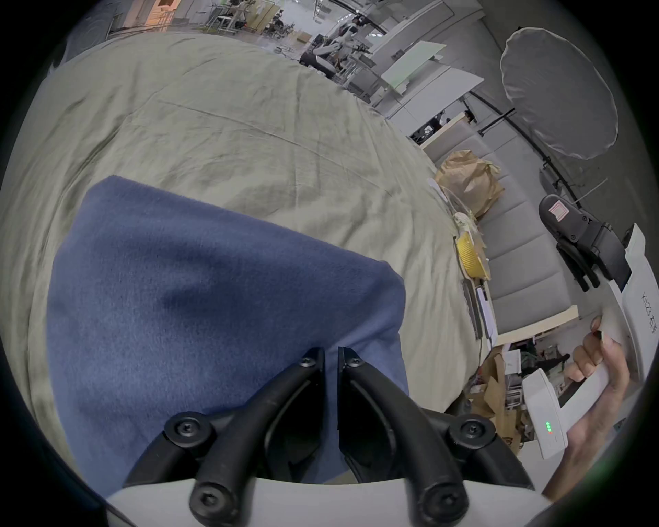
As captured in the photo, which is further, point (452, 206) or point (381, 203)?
point (452, 206)

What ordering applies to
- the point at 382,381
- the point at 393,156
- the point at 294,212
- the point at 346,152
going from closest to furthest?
the point at 382,381, the point at 294,212, the point at 346,152, the point at 393,156

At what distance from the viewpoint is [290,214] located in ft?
0.554

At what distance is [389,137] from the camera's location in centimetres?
57.5

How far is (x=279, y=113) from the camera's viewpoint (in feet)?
0.767

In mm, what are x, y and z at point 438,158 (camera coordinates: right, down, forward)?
(624, -607, 903)

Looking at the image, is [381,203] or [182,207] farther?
[381,203]

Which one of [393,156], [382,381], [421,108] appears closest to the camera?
[382,381]

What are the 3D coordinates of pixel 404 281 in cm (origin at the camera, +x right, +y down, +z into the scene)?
(9.8, 2.3, 24.3)

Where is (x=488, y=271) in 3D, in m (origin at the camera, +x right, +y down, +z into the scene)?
(0.507, 0.021, 0.494)

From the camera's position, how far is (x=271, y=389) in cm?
6.6

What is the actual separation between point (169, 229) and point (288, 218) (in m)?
0.101

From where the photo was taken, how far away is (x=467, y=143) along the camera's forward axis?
0.750m

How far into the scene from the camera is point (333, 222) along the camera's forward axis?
200mm

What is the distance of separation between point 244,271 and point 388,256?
18.5 centimetres

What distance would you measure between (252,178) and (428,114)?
3.004m

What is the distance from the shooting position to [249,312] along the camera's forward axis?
99 millimetres

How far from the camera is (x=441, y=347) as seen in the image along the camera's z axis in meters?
0.246

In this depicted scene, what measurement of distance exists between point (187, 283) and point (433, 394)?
288mm

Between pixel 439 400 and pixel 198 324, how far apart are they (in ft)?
0.974

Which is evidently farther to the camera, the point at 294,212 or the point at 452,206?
the point at 452,206

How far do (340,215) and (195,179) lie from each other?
0.493 feet

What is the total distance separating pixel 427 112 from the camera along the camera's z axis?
1.941m
